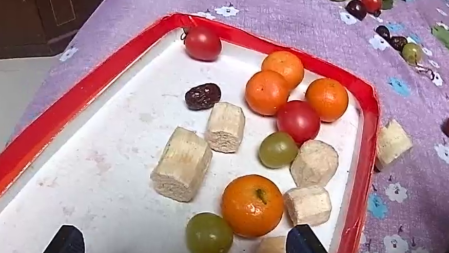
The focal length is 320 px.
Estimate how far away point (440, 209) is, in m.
0.189
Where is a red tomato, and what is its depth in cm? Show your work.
Location: (298, 120)
Edge pixels: (281, 107), (317, 135)
Apparent span = sqrt((317 - 281)^2 + (135 - 107)^2) = 46 px
True span: about 3.1 cm
Depth = focal length * true span / apparent span = 320 * 3.1 / 46 = 21.6 cm
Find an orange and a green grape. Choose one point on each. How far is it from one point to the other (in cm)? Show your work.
Orange: pixel (252, 201), depth: about 15.9 cm
Green grape: pixel (210, 235), depth: about 15.7 cm
Difference in the image plane: about 2.8 cm
Depth difference = 15.9 - 15.7 = 0.2 cm
Straight-line distance = sqrt(difference in the image plane^2 + depth difference^2) = sqrt(2.8^2 + 0.2^2) = 2.8 cm
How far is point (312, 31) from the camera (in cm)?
32.2
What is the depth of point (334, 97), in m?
0.218
